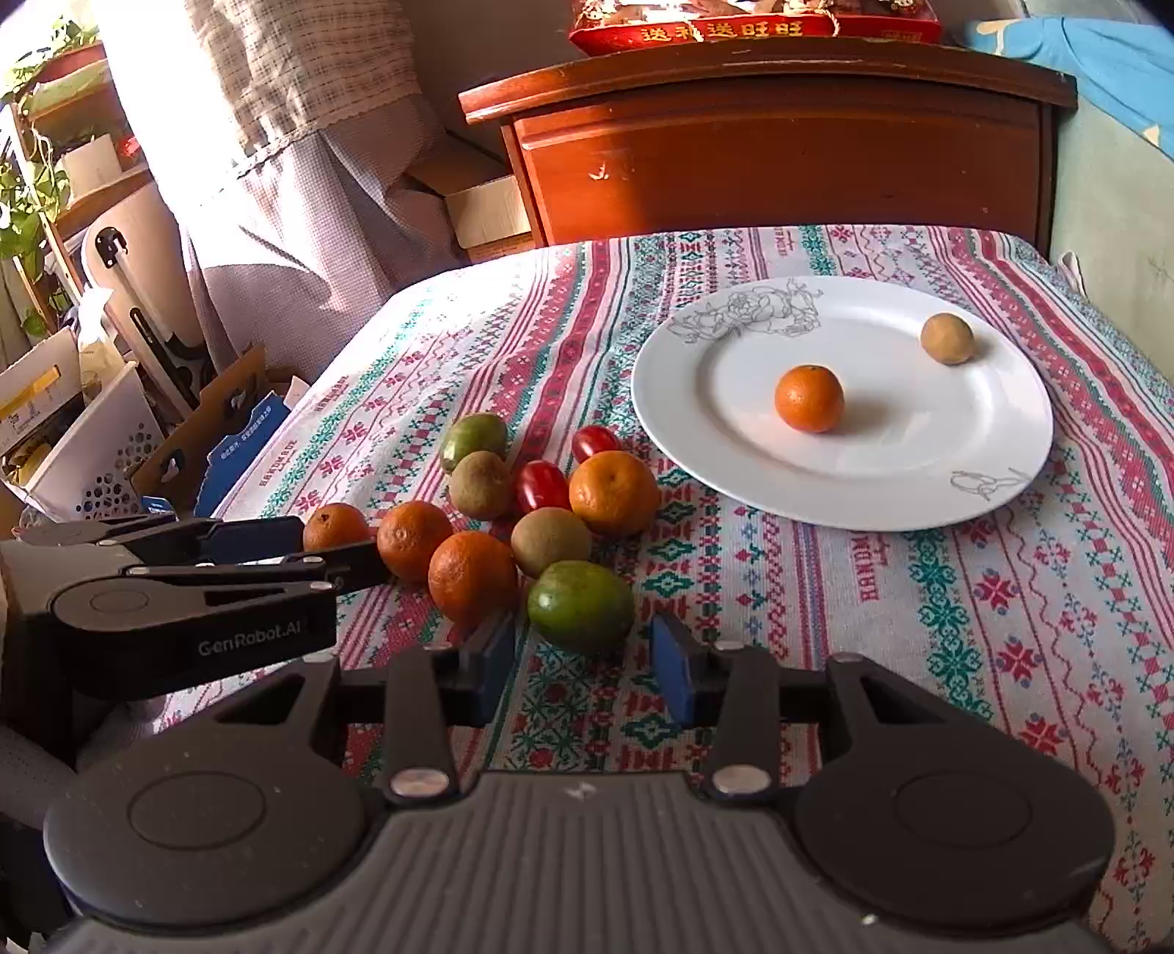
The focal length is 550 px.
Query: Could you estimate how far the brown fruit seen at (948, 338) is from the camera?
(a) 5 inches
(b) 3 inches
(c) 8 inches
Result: c
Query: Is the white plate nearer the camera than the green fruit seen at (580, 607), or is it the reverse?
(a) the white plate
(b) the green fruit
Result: b
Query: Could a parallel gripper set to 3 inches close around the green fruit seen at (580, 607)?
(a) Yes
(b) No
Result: a
